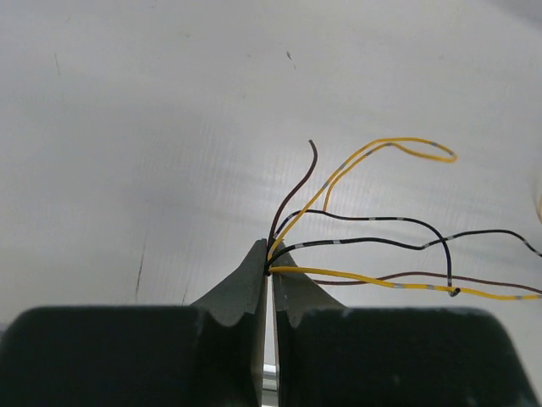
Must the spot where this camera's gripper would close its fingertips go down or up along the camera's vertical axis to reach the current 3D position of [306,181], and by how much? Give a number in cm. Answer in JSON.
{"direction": "up", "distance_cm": 4.0}

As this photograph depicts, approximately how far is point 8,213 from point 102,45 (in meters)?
0.156

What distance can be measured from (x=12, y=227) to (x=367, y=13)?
34.4 cm

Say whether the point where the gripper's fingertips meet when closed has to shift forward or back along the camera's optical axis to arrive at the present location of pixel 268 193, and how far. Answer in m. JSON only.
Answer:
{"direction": "forward", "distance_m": 0.138}

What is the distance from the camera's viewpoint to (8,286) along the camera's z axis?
275mm

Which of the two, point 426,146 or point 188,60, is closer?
point 188,60

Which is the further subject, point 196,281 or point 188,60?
point 196,281

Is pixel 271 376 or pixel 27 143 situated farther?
pixel 271 376

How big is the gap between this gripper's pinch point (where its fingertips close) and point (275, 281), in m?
0.053

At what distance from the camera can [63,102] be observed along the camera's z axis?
0.262 metres

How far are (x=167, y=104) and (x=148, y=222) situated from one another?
9.9cm

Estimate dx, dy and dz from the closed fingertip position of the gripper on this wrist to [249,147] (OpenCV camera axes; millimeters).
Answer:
(-18, -69, 132)

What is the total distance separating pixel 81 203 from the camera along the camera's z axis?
27.2cm

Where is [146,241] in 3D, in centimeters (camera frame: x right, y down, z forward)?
(-10.7, 2.7, 28.2)

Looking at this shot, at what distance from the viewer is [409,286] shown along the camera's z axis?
1.025 ft

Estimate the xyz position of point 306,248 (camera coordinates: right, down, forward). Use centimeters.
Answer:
(3.0, 3.6, 29.8)

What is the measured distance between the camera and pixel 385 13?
0.917 feet

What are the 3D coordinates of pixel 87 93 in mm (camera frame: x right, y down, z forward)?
(-148, -92, 263)

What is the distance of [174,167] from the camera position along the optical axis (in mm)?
277

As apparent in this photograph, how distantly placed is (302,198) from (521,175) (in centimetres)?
21.1

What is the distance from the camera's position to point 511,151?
0.307 m

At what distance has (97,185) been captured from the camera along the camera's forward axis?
0.272 m

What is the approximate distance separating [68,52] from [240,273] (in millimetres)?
260

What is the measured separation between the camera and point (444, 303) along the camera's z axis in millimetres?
319

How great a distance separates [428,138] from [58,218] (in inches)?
12.82
